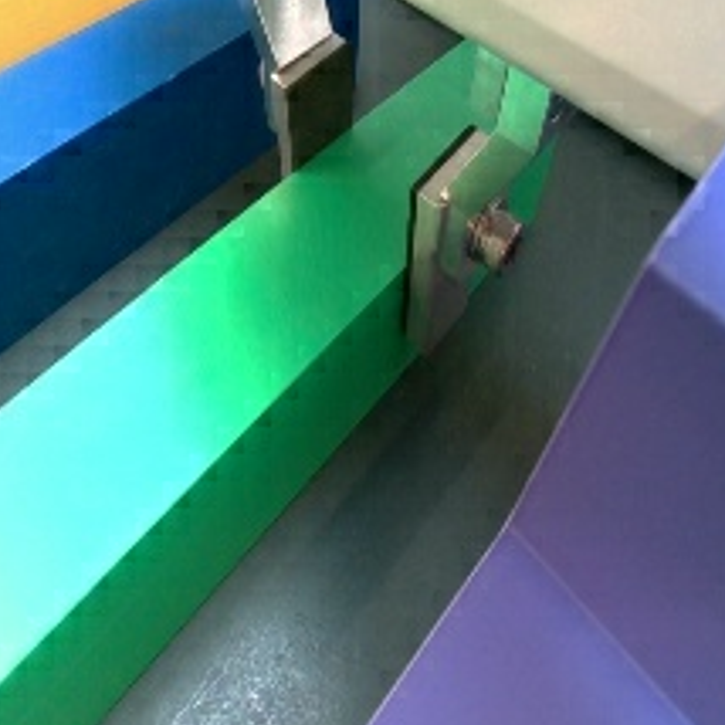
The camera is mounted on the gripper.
> i need the depth for the flat blue slab located at (72,160)
14.3 cm
> i need the depth for the yellow-orange board located at (22,15)
19.0 cm
> i need the depth for pixel (272,110)
14.5 cm
> i need the depth for pixel (45,8)
19.5 cm
> i need the depth for pixel (86,320)
15.7 cm
> i need the depth for pixel (326,272)
12.7 cm
> In this image, is pixel (120,320) over 8 cm away from the camera?
yes
